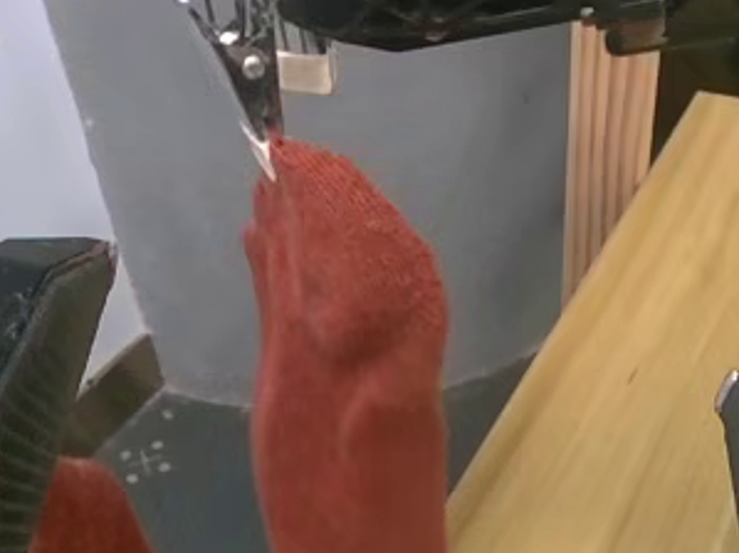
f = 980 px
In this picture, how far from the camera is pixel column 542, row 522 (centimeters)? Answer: ~40.3 cm
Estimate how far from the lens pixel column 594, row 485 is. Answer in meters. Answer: ~0.410 m
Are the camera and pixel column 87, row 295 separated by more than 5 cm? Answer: yes
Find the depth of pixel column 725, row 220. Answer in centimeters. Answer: ~49.8 cm
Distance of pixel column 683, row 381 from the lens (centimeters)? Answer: ~43.5 cm
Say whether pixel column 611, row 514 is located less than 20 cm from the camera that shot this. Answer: no
